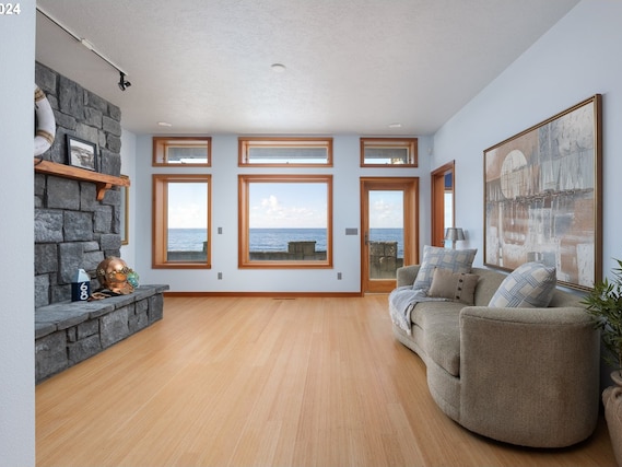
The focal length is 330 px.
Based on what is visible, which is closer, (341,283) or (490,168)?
(490,168)

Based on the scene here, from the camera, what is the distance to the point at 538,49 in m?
2.67

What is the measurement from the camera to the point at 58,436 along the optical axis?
1.92m

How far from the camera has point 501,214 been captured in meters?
3.25

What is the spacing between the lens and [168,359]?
9.98ft

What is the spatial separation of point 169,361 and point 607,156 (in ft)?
11.9

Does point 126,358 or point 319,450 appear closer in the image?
point 319,450

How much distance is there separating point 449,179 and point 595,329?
397 centimetres

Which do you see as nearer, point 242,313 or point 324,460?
point 324,460

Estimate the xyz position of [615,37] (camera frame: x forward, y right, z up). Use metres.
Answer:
(1.93, 1.83, 1.18)

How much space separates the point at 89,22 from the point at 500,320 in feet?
11.6

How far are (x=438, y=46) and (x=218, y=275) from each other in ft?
15.2

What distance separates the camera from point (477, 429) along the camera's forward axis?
1.79 m

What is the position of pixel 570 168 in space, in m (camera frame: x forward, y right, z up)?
(2.30, 1.84, 0.46)

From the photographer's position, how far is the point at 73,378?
268cm

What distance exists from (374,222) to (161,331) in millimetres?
3749

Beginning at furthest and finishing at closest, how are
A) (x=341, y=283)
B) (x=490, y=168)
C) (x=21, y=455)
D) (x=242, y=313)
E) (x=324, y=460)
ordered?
(x=341, y=283) → (x=242, y=313) → (x=490, y=168) → (x=324, y=460) → (x=21, y=455)

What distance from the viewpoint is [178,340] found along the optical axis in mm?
3548

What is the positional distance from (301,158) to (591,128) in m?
4.25

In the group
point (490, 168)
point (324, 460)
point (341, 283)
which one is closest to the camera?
point (324, 460)

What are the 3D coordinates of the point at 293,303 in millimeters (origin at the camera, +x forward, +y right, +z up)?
(5274, -270, -1108)

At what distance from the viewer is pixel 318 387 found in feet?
8.02

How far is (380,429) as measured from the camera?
1.92 metres
